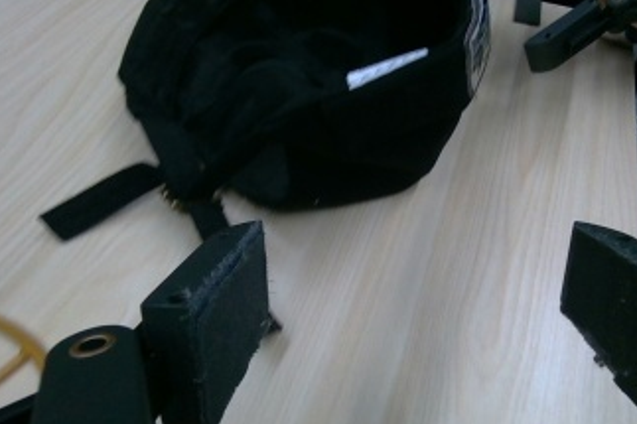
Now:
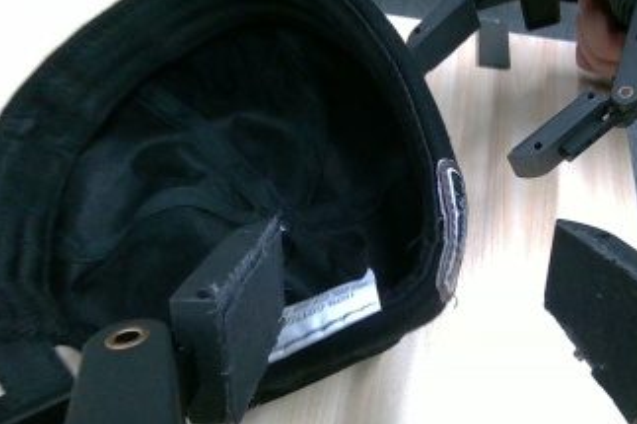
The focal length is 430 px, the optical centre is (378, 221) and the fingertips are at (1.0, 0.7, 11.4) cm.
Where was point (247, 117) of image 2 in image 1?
[324, 31]
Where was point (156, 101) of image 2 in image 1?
[258, 9]
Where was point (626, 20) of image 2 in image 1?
out of view
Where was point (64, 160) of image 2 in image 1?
[187, 40]
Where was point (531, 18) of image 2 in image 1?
out of view
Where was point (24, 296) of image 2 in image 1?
[158, 106]
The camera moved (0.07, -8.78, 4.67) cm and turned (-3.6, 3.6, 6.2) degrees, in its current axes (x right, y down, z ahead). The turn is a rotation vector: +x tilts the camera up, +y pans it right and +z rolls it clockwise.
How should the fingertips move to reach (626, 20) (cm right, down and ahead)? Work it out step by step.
Match in image 1: out of view, so can't triangulate
Depth ≈ 18.3 cm
Right of the camera ≈ 10.7 cm
Down from the camera ≈ -8.6 cm
Offset = (right, down, depth) - fingertips = (10.7, -8.6, 18.3) - (1.0, 0.7, 11.4) = (9.7, -9.3, 6.9) cm
Between the fingers? no
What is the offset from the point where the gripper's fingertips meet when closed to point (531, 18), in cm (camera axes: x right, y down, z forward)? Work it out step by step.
Match in image 1: out of view, so can't triangulate
Depth ≈ 21.6 cm
Right of the camera = (x - centre x) * depth / focal length = (531 - 378) * 21.6 / 430 = 7.7 cm
Down from the camera = (y - centre y) * depth / focal length = (18 - 221) * 21.6 / 430 = -10.2 cm
Offset = (right, down, depth) - fingertips = (7.7, -10.2, 21.6) - (1.0, 0.7, 11.4) = (6.7, -10.9, 10.2) cm
Between the fingers? no
